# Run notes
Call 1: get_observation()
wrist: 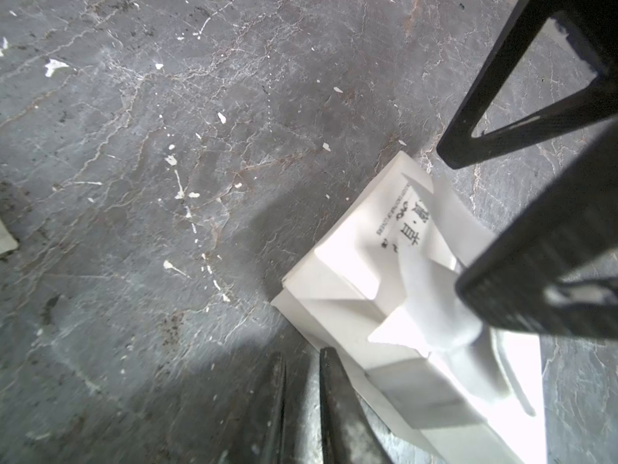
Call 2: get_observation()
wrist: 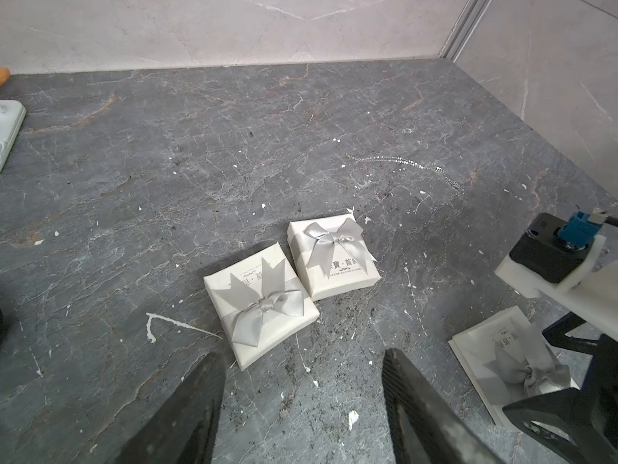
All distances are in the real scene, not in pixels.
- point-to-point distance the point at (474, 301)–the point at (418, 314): 8 cm
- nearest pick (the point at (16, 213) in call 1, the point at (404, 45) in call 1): The point at (16, 213) in call 1
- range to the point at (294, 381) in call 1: 11 cm
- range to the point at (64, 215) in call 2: 26 cm
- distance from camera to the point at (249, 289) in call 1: 11 cm
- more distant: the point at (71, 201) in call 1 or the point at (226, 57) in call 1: The point at (226, 57) in call 1
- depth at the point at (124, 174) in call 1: 11 cm
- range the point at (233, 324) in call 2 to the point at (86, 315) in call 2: 13 cm
